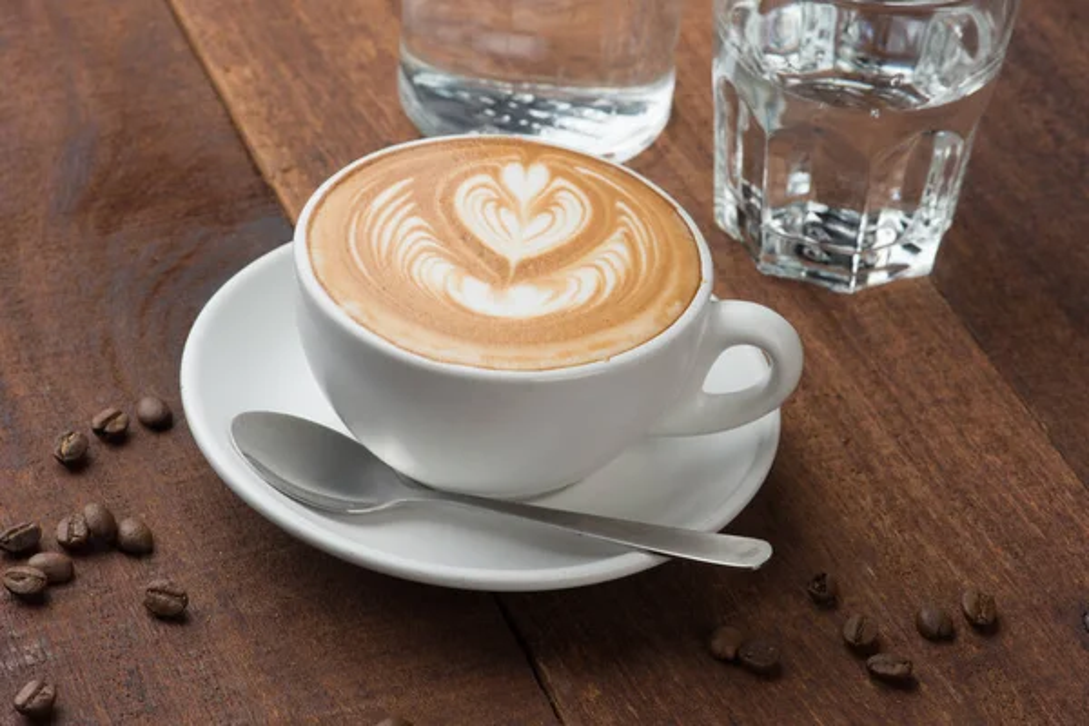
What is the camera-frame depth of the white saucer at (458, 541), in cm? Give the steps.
Edges: (180, 357), (762, 485)
True size across the line of sight ≈ 14.6 cm
Size in the image = sqrt((762 - 180)^2 + (485 - 357)^2) = 596 px
Focal length ≈ 2880 px
Distance from the camera = focal length * true size / size in the image = 2880 * 14.6 / 596 = 70.6 cm
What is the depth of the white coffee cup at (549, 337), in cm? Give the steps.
Edges: (299, 334), (798, 334)
True size across the line of sight ≈ 11.8 cm
Size in the image = 798 - 299 = 499 px
Distance from the camera = focal length * true size / size in the image = 2880 * 11.8 / 499 = 68.1 cm
